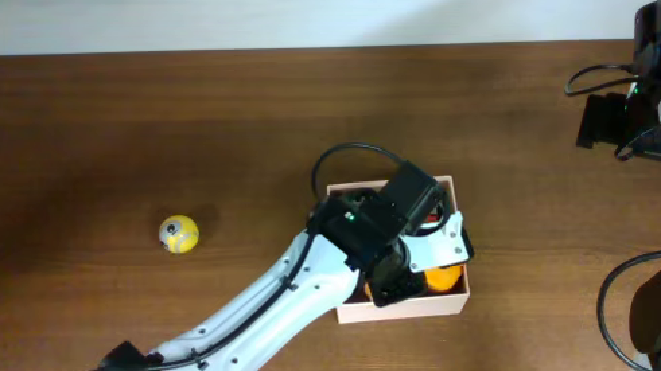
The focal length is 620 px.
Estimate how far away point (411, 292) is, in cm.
71.0
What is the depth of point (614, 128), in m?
0.76
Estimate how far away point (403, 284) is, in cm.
71.4
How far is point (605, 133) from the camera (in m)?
0.76
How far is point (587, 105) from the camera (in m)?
0.79
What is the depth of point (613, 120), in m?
0.76
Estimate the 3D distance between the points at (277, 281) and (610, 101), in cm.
50.5
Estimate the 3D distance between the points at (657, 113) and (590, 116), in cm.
13.7
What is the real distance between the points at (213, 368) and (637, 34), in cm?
57.9
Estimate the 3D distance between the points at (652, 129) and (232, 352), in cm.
53.8
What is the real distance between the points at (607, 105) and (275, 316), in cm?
52.1
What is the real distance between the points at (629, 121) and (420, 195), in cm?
29.4
